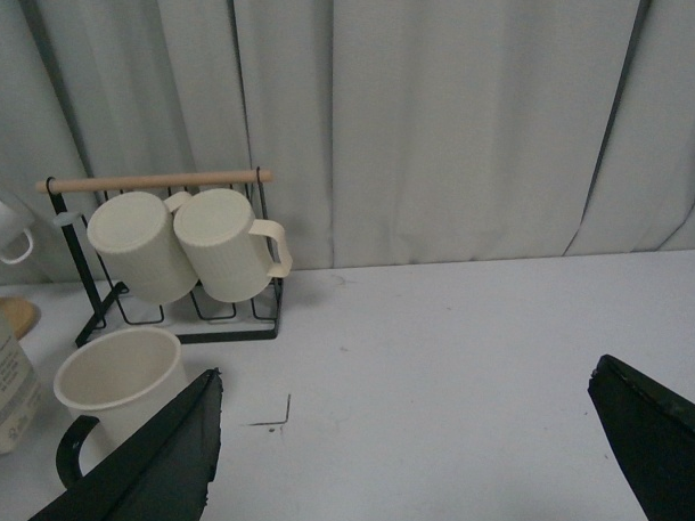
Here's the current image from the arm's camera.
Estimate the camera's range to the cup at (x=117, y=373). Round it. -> The distance between the lens and the cup at (x=117, y=373) is 16 inches.
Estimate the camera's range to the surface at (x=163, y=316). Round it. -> The distance between the lens and the surface at (x=163, y=316) is 21 inches.
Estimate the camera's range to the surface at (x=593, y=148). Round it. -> The distance between the lens and the surface at (x=593, y=148) is 22 inches.
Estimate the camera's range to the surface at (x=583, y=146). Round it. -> The distance between the lens and the surface at (x=583, y=146) is 22 inches.
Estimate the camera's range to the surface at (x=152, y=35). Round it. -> The distance between the lens and the surface at (x=152, y=35) is 19 inches.
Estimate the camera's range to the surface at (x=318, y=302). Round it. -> The distance between the lens and the surface at (x=318, y=302) is 24 inches.
